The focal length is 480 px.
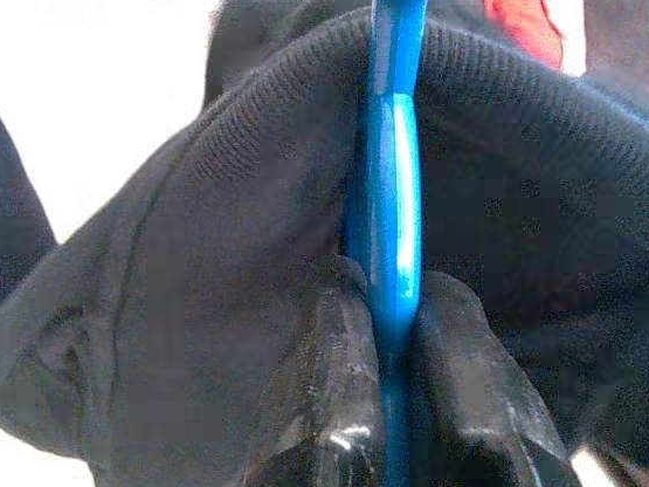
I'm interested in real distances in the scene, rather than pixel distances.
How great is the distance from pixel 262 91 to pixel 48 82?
0.998m

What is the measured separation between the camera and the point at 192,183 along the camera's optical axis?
0.097 metres

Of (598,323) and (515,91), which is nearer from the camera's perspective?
(515,91)

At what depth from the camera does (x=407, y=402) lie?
0.242 feet

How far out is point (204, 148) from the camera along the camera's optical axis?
3.64 inches

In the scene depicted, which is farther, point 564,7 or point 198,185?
point 564,7

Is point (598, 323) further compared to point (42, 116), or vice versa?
point (42, 116)

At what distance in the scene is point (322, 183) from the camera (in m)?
0.102

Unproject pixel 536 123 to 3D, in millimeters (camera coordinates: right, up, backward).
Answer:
(35, 20, -77)

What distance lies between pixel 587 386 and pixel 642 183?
0.196 feet

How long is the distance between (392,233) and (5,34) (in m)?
1.101

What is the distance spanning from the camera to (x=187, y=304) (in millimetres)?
120

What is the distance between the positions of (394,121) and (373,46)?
0.012m

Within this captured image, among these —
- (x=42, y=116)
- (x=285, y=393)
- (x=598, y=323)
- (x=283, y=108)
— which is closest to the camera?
(x=285, y=393)

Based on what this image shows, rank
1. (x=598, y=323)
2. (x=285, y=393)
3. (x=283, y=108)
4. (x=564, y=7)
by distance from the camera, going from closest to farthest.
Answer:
(x=285, y=393) < (x=283, y=108) < (x=598, y=323) < (x=564, y=7)

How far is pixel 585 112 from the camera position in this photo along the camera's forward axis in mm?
73

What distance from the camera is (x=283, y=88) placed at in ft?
0.277

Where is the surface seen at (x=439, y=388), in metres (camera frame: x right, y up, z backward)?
(0.015, -0.019, -0.062)

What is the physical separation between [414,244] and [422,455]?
0.104ft

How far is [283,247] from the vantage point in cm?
11.0

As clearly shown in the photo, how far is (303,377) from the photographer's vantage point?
0.203 ft

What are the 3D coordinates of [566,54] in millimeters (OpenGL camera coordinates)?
(568, 444, -1072)

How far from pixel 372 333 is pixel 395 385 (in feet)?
0.034
